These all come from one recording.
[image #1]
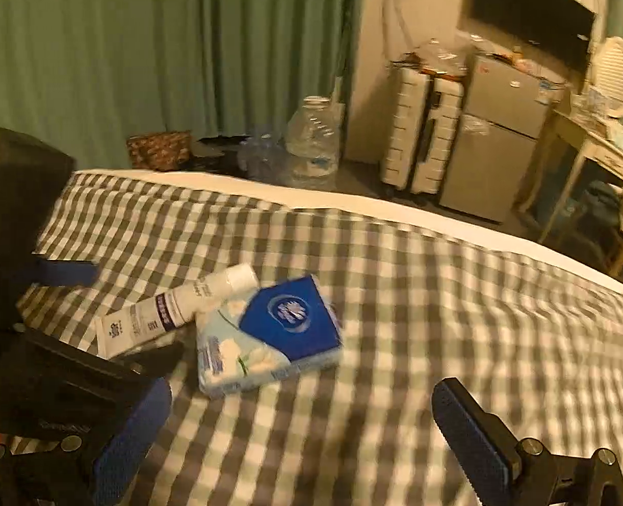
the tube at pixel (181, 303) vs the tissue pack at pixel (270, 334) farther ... The tube
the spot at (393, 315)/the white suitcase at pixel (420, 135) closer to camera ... The spot at (393, 315)
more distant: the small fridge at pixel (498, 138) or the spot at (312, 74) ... The spot at (312, 74)
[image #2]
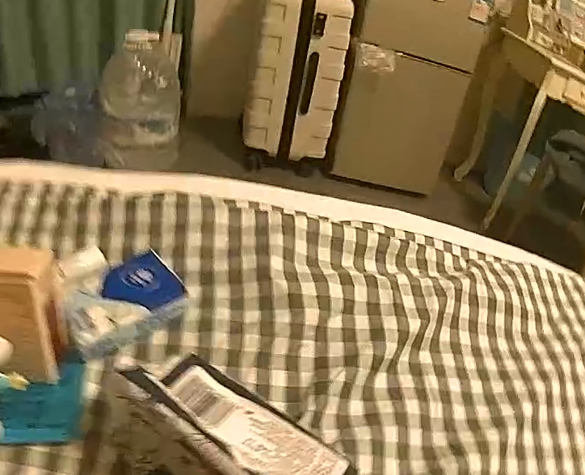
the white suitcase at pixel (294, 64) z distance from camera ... 146.1cm
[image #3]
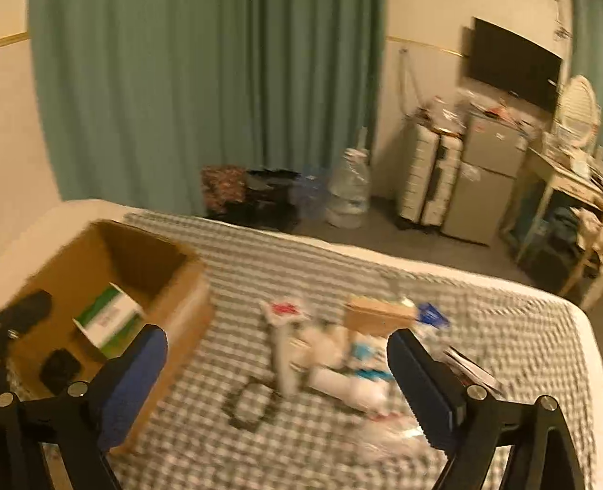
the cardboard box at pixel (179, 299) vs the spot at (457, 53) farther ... The spot at (457, 53)
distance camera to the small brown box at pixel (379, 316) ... 37.9cm
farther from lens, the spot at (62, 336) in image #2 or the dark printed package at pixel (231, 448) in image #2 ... The spot at (62, 336) in image #2
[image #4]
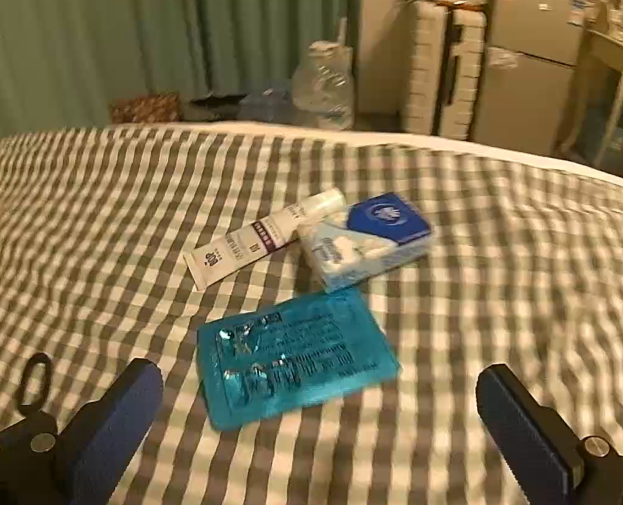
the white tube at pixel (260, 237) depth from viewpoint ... 24.2cm
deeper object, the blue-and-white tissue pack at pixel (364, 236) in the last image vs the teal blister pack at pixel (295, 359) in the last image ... The blue-and-white tissue pack
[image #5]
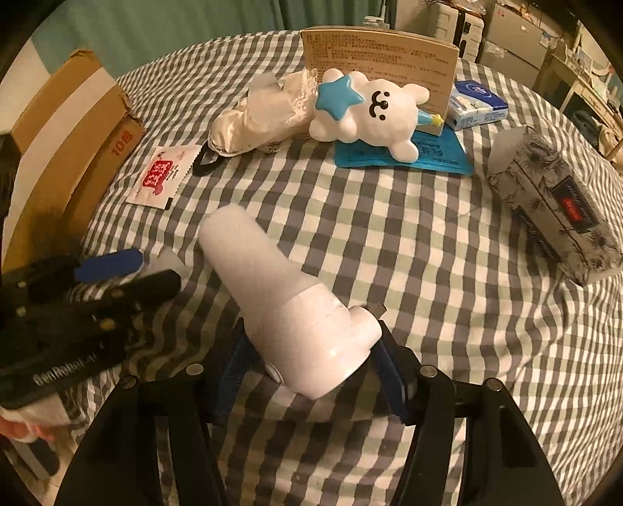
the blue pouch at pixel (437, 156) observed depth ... 13.3cm
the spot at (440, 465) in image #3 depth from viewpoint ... 27.1cm
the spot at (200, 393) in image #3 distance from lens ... 34.5cm
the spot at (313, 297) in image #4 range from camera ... 21.3cm
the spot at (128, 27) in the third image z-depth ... 71.4cm
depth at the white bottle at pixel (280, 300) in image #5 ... 8.4cm
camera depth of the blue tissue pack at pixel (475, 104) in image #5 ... 12.9cm
